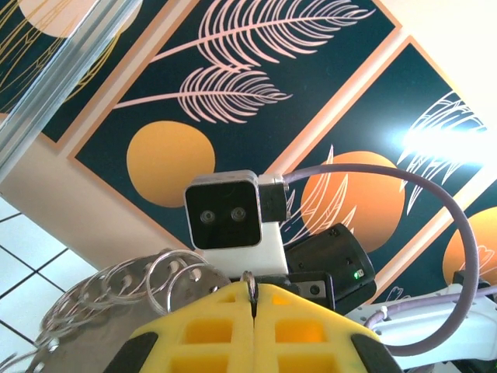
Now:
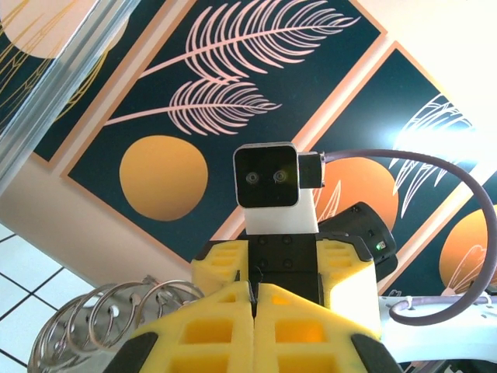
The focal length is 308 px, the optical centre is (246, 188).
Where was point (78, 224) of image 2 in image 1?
[83, 206]
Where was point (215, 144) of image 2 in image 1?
[224, 132]
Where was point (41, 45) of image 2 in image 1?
[55, 22]
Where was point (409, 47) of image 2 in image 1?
[423, 43]
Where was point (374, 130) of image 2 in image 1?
[383, 127]
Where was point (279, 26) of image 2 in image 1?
[293, 16]
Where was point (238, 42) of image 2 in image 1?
[251, 30]
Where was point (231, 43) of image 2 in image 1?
[244, 31]
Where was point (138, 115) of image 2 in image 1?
[148, 99]
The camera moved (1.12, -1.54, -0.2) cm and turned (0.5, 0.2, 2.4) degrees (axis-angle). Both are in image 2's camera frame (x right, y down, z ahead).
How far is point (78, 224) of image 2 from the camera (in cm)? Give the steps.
Match in image 1: (83, 206)
Lens distortion: small
Corrected for the turn = (83, 206) rotated by (-0.5, -0.2, -2.4) degrees = (82, 216)
Shift in y = 216 − 224 = -8 px, too small to triangulate
Estimated depth ≈ 63.0 cm
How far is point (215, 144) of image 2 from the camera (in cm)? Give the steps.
Match in image 1: (224, 132)
Lens distortion: small
Corrected for the turn = (224, 132) rotated by (-0.5, -0.2, -2.4) degrees = (221, 136)
Shift in y = 136 − 144 = -8 px, too small to triangulate
Estimated depth ≈ 62.0 cm
